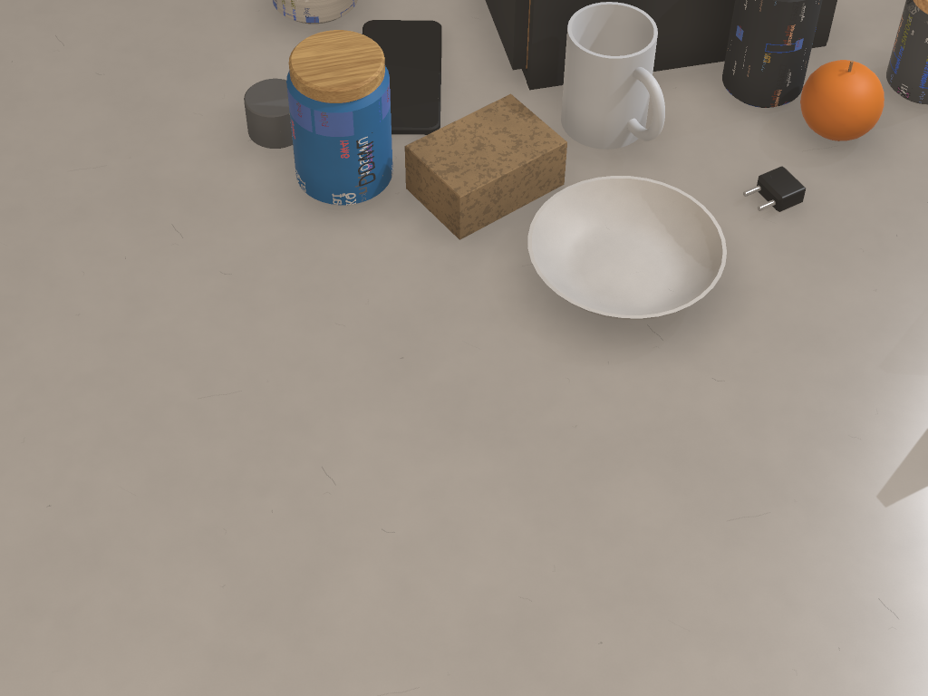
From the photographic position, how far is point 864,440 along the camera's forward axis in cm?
109.3

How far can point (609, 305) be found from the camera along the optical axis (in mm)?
1168

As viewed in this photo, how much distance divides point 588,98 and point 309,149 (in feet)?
0.760

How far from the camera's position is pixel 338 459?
3.541 feet

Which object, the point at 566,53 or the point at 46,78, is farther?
the point at 46,78

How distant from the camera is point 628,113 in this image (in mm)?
1263

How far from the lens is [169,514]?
104.8 centimetres

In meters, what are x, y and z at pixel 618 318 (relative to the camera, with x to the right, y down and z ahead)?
(0.113, -0.022, 1.131)

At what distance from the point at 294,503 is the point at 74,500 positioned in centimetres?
14.9

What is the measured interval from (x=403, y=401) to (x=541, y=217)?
0.192 meters

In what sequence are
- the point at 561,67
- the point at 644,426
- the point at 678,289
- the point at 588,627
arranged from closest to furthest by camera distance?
1. the point at 588,627
2. the point at 644,426
3. the point at 678,289
4. the point at 561,67

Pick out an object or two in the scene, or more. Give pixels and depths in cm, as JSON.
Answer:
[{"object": "phone", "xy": [411, 72], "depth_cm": 133.7}, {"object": "mug", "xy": [611, 82], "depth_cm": 123.4}]

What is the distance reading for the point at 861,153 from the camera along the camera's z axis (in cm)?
128.7

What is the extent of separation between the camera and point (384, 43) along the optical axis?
1363 millimetres

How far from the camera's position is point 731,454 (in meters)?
1.085

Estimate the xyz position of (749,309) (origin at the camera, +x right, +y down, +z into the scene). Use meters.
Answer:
(0.217, -0.029, 1.173)

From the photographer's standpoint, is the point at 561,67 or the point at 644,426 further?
the point at 561,67

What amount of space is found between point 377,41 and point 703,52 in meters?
0.286
